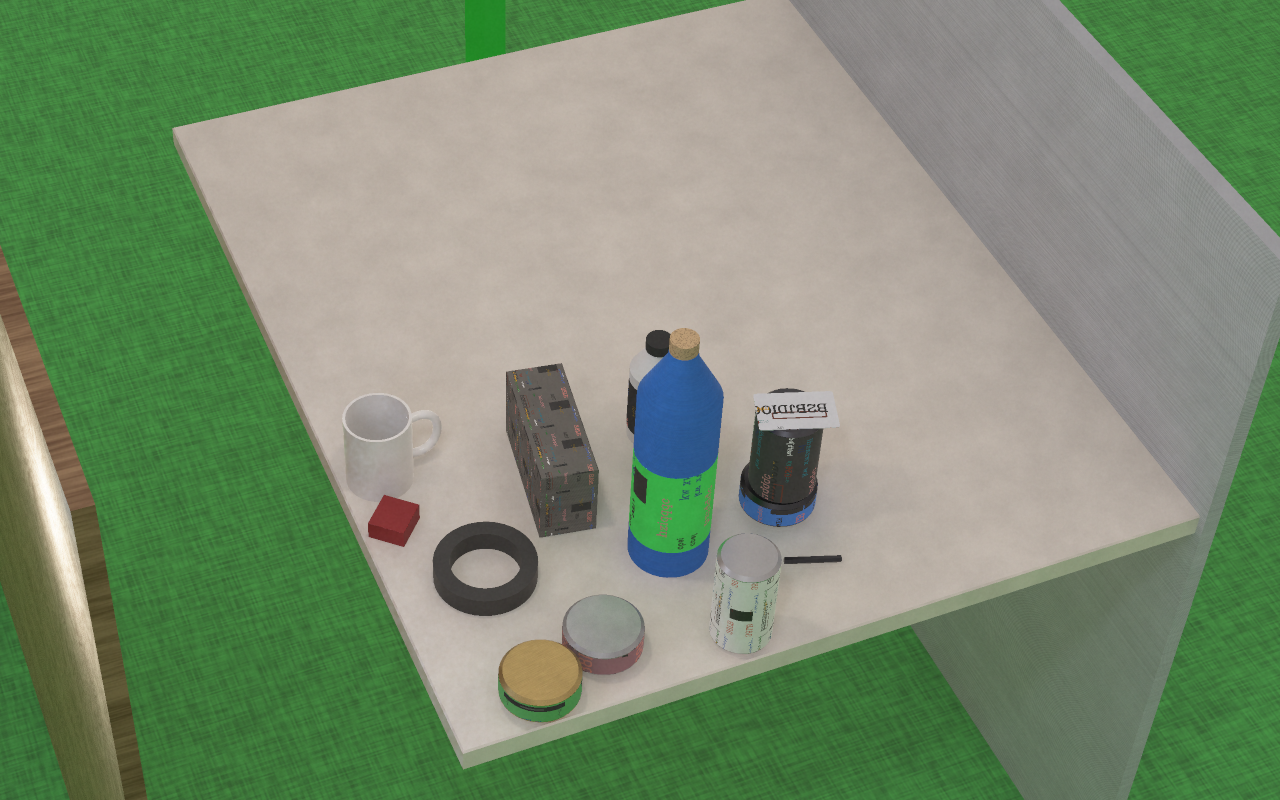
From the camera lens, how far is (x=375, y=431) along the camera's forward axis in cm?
257.7

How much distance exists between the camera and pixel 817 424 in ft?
8.081

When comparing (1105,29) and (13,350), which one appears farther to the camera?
(1105,29)

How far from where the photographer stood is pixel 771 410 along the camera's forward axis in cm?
247.5

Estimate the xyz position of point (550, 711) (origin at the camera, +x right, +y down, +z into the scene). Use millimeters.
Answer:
(-89, 311, 2338)

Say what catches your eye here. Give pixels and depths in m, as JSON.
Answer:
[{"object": "bottle", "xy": [674, 461], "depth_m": 2.368}, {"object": "block", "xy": [393, 520], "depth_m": 2.505}]

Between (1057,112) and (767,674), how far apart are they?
1.038 metres

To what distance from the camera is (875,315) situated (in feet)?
9.193

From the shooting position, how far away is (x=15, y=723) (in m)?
3.224

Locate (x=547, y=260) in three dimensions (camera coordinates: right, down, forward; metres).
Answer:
(-0.113, -0.170, 2.845)

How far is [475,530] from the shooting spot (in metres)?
2.499

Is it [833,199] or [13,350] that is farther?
[833,199]

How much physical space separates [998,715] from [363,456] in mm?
1127

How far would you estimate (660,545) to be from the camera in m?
2.461

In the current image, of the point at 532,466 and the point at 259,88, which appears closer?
the point at 532,466

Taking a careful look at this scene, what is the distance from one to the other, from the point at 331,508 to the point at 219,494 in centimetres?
17.2

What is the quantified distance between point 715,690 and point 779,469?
89.7 cm

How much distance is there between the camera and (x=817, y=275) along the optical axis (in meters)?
2.848
